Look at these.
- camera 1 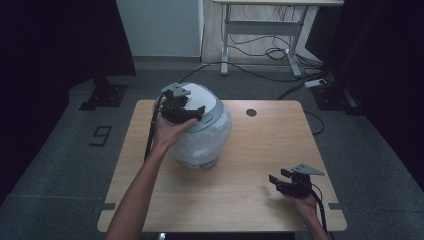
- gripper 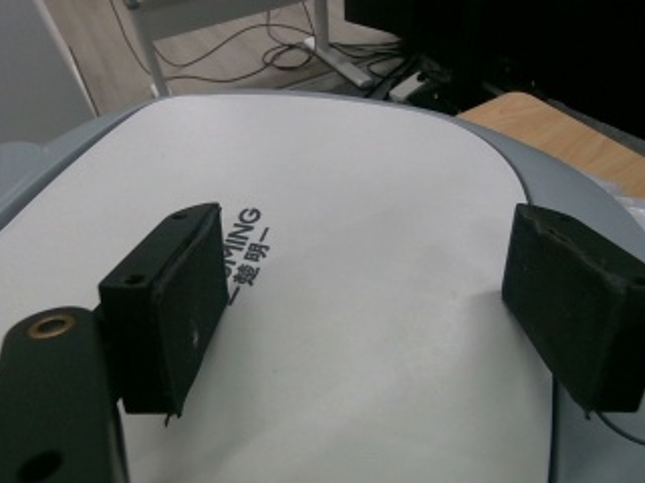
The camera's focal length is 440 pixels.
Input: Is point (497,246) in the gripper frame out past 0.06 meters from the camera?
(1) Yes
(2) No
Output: (1) Yes
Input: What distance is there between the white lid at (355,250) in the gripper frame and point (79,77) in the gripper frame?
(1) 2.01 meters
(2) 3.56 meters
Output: (1) 2.01 meters
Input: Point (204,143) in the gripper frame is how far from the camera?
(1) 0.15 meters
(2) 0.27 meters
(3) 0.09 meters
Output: (1) 0.15 meters
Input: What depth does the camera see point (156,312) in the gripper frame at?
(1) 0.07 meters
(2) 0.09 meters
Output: (1) 0.07 meters
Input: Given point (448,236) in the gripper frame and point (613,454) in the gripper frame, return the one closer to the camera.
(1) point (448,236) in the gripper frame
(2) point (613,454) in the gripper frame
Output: (2) point (613,454) in the gripper frame
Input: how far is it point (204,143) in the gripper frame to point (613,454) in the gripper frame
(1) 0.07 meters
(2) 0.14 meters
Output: (2) 0.14 meters
